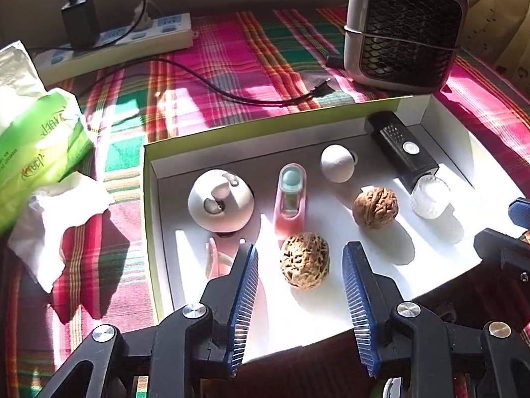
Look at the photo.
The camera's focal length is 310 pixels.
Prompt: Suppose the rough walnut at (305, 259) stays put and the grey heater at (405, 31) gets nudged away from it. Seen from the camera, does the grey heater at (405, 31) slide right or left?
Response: Right.

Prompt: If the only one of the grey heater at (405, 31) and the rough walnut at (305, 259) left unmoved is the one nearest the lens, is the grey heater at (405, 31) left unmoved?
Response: No.

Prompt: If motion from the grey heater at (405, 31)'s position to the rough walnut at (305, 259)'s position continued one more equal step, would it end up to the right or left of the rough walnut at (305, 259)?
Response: Left.

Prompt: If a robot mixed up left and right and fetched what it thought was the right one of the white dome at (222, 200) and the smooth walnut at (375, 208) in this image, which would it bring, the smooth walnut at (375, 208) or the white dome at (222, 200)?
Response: The white dome.

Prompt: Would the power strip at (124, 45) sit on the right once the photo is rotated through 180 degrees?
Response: Yes.

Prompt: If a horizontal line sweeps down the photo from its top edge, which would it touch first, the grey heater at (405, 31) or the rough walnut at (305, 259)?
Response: The grey heater.

